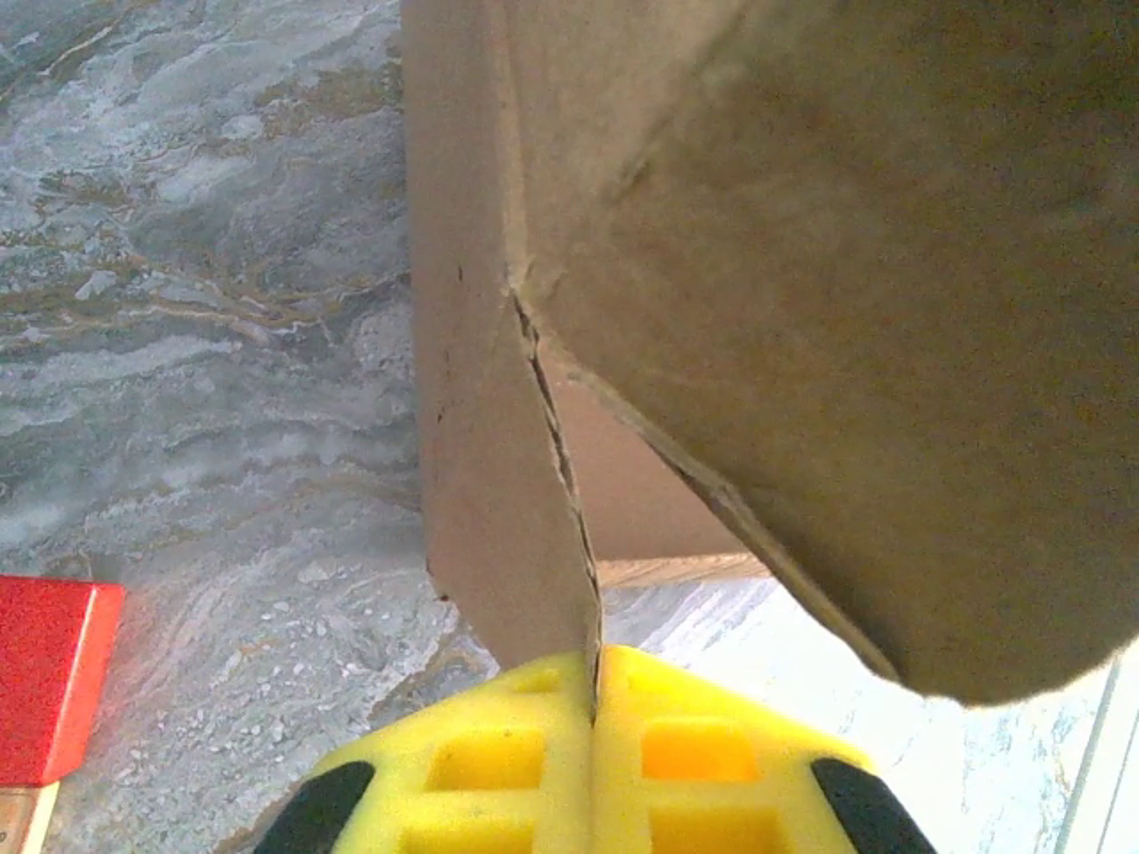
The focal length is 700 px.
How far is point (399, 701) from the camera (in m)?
0.268
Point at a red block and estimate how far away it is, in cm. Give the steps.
Location: (57, 623)
Opposite edges: (62, 580), (62, 776)
Apparent size = 776 - 580 = 196 px
Real size ≈ 6.1 cm
Depth = focal length × real size / apparent size = 700 × 6.1 / 196 = 21.8 cm
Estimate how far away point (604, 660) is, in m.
0.086
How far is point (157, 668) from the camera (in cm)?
24.7
